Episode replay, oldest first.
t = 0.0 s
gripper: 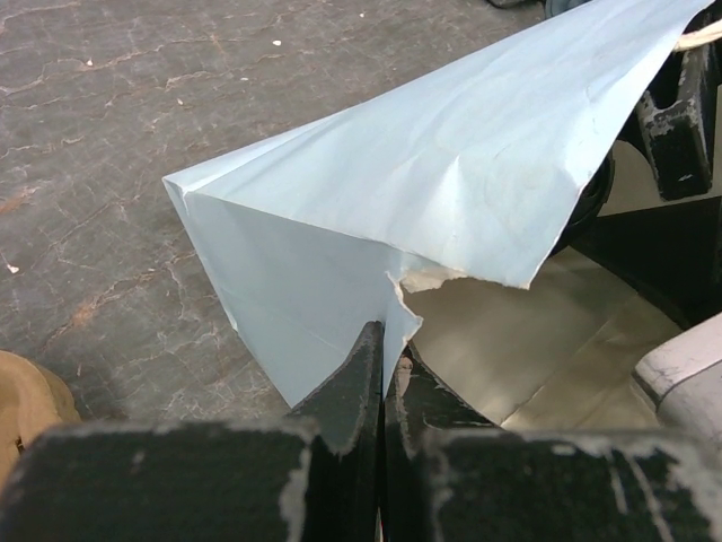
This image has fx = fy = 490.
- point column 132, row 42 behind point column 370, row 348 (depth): 12 inches
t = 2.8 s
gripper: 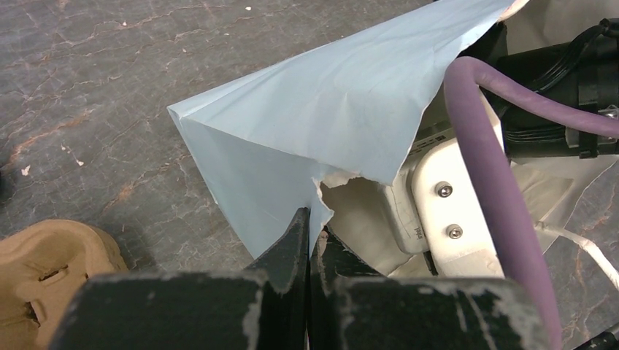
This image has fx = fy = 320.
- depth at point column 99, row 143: 13 inches
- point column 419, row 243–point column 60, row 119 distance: 15 inches
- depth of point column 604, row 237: 17 inches
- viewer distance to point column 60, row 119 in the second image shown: 13 inches
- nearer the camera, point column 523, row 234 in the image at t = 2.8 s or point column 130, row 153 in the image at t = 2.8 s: Point column 523, row 234 in the image at t = 2.8 s
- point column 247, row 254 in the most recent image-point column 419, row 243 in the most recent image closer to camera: Point column 419, row 243 in the most recent image
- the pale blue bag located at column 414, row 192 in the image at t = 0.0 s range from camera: 5 inches
